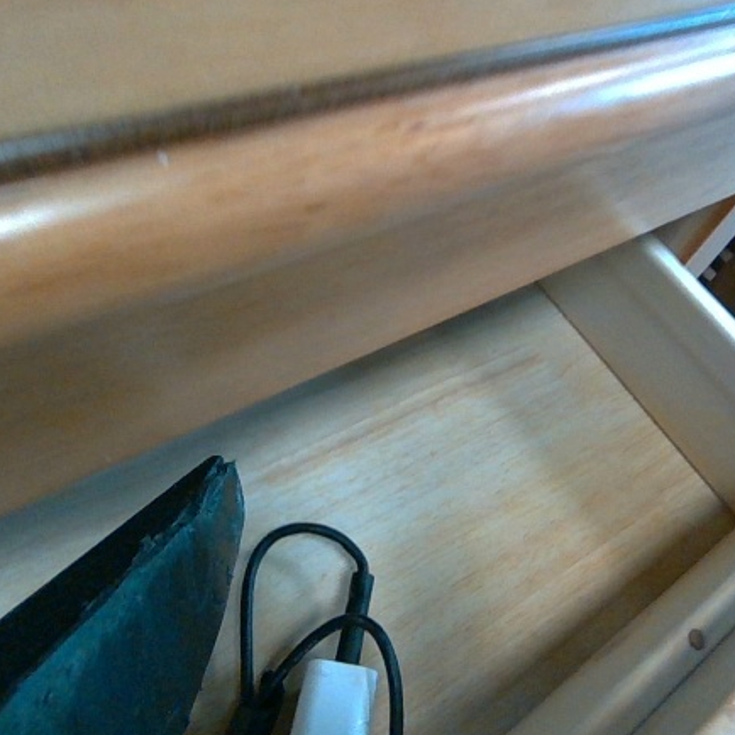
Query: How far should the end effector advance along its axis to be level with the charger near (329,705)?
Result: approximately 0.045 m
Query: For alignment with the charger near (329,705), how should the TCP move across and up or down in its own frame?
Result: left 0.045 m, down 0.131 m
